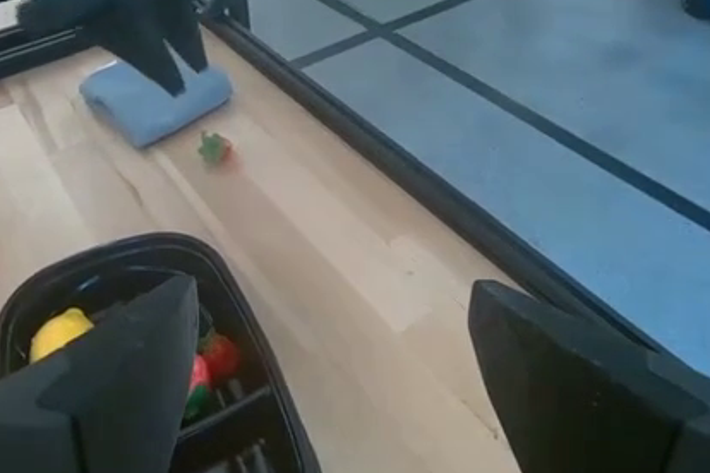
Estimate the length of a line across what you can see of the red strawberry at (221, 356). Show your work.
Real size ~ 3.2 cm
Edges: (209, 331), (230, 374)
Apparent size = sqrt((230 - 209)**2 + (374 - 331)**2) = 48 px
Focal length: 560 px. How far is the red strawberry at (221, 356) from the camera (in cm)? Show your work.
Depth = focal length * real size / apparent size = 560 * 3.2 / 48 = 37.3 cm
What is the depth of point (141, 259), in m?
0.40
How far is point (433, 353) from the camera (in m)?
0.37
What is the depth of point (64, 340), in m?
0.35
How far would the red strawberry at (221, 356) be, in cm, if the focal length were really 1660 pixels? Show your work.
Depth = focal length * real size / apparent size = 1660 * 3.2 / 48 = 110.7 cm
